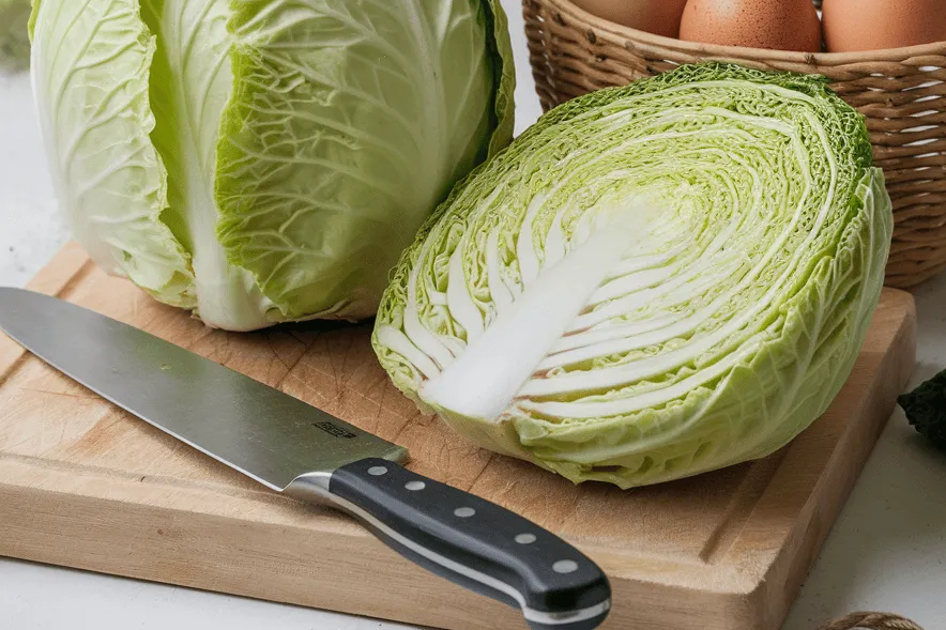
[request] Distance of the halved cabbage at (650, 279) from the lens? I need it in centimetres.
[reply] about 69.6 cm
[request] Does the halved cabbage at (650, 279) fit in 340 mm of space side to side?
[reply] yes
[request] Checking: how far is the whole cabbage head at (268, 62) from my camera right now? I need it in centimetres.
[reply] about 72.4 cm
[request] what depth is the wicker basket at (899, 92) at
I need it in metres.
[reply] about 0.759 m
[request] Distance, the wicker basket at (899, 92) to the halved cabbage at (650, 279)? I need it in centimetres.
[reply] about 12.3 cm
